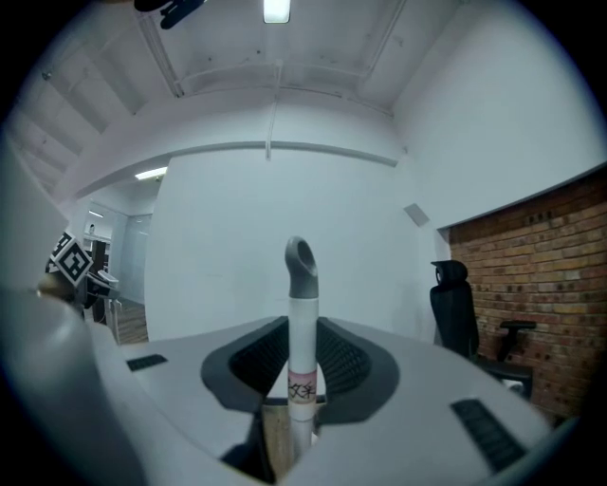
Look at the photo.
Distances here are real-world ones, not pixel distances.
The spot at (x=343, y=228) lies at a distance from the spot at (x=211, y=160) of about 124 cm.
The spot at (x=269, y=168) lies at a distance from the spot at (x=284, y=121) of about 56 cm.
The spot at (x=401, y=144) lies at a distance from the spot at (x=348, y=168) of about 83 cm.
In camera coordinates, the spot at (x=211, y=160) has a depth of 101 cm.
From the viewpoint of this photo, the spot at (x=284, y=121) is 109 cm away.
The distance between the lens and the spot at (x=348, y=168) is 113 cm.
